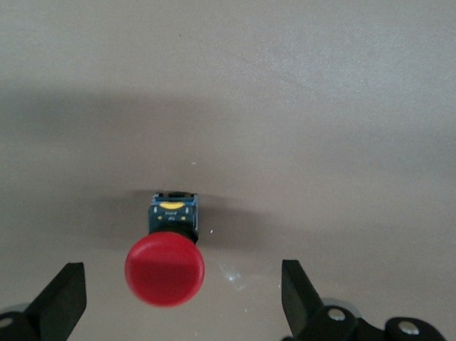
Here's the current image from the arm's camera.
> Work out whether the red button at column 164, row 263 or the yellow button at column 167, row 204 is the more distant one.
That's the yellow button.
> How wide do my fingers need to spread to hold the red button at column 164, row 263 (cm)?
I'd estimate 3.8cm.
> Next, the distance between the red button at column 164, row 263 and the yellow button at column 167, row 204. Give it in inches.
About 1.7in.
